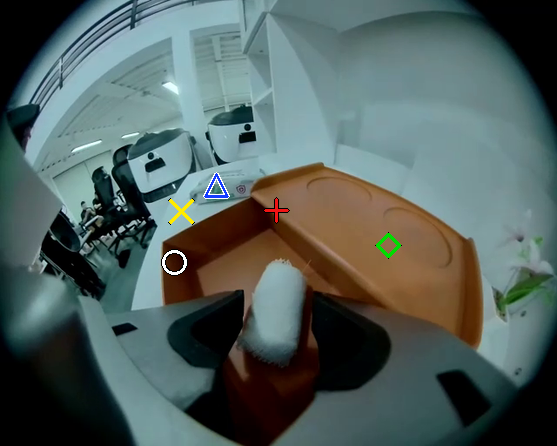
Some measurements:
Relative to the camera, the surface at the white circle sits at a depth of five inches.
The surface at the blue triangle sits ten inches from the camera.
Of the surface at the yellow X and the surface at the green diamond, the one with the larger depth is the surface at the yellow X.
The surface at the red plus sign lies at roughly five inches from the camera.
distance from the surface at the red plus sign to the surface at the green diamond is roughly four inches
